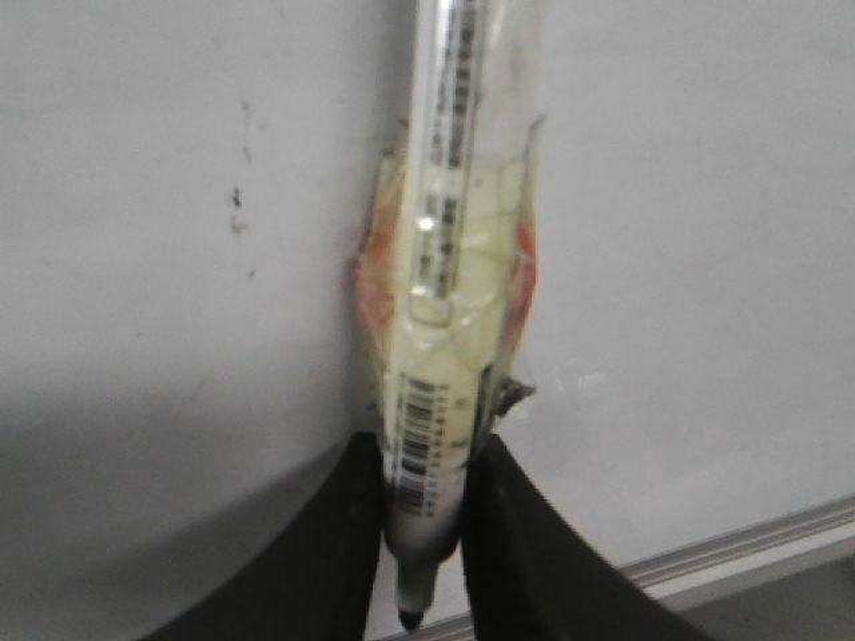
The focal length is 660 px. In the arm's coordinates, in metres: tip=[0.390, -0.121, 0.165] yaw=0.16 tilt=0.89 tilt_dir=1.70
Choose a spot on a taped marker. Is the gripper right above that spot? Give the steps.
Taped marker: pixel (434, 347)
Where the gripper would land: (426, 481)
Error right in the image ≈ -0.003 m
Error up in the image ≈ 0.008 m
Image right, in the arm's axes = (cos(yaw), sin(yaw)) = (cos(0.16), sin(0.16)) = (0.987, 0.159)
Image up, in the arm's axes = (-sin(yaw), cos(yaw)) = (-0.159, 0.987)
Move = error right × image right + error up × image up = -0.003 × (0.987, 0.159) + 0.008 × (-0.159, 0.987) = (-0.004, 0.007) m
New position = tip + move = (0.390, -0.121) + (-0.004, 0.007) = (0.386, -0.114) m
Distance to move = √((-0.004)² + 0.007²) = 0.008 m
Lined up (within 0.02 m)? 0.008 < 0.02, so yes
